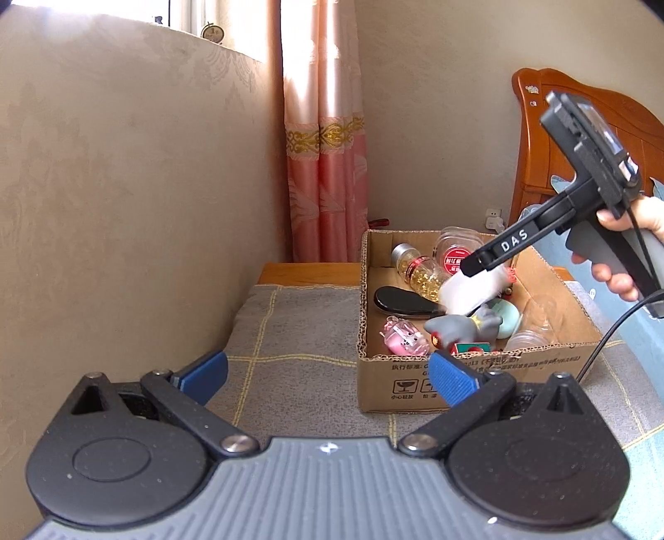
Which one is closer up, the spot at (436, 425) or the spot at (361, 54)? the spot at (436, 425)
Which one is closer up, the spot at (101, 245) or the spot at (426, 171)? the spot at (101, 245)
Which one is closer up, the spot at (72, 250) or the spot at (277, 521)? the spot at (277, 521)
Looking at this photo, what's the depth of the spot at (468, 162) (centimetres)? roughly 121.3 cm
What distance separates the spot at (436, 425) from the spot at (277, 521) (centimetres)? roughly 4.4 cm
